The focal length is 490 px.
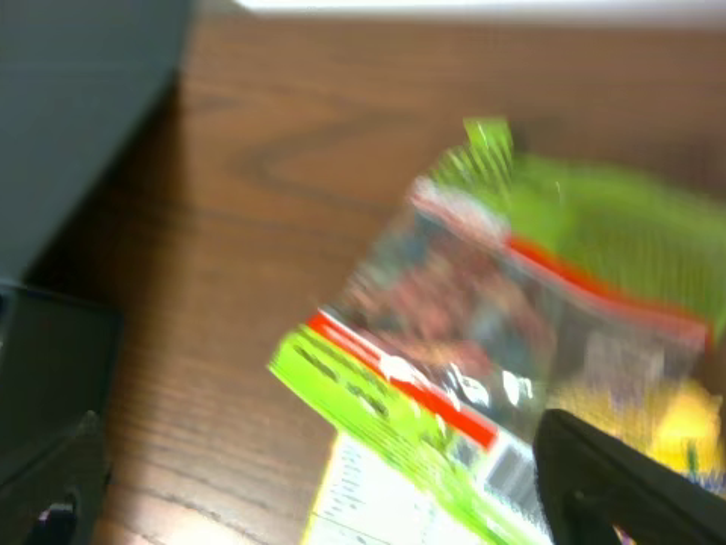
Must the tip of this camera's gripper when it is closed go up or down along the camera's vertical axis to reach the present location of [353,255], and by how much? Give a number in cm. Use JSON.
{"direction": "up", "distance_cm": 4.4}

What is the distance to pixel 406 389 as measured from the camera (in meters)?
0.20

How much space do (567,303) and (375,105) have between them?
154 mm

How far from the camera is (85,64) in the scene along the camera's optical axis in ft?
1.06

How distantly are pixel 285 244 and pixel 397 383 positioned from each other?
0.11 m

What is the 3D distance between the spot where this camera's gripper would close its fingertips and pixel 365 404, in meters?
0.12

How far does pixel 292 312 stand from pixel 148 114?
156mm

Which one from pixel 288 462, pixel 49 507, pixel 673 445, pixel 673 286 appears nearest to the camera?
pixel 49 507

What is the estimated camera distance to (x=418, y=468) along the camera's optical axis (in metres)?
0.20

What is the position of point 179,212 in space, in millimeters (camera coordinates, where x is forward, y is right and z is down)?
(291, -113, -37)

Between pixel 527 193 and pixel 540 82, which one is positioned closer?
pixel 527 193

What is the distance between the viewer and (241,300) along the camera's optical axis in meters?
0.27

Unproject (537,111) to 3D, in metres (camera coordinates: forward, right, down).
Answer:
(0.269, 0.092, -0.085)

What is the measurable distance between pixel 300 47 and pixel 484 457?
0.25 meters

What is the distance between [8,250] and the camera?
0.22 m

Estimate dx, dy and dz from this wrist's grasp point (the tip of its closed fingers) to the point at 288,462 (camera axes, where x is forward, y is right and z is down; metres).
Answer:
(0.154, -0.029, 0.063)

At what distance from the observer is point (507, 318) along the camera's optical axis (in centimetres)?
20.7

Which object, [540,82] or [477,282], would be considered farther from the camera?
[540,82]

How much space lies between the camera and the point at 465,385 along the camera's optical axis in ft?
0.65

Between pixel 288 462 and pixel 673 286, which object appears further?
pixel 288 462

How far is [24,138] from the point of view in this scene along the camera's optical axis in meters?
0.28

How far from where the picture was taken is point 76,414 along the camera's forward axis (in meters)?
0.25

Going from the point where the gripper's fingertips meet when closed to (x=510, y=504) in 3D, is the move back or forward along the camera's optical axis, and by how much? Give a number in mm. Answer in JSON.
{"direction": "forward", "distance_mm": 88}

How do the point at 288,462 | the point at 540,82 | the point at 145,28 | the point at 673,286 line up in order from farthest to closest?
1. the point at 145,28
2. the point at 540,82
3. the point at 288,462
4. the point at 673,286

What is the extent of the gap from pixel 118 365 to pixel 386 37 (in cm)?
25.1

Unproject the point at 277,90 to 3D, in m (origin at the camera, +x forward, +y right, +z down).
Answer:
(0.298, -0.053, -0.112)

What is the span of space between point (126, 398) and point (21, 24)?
299 millimetres
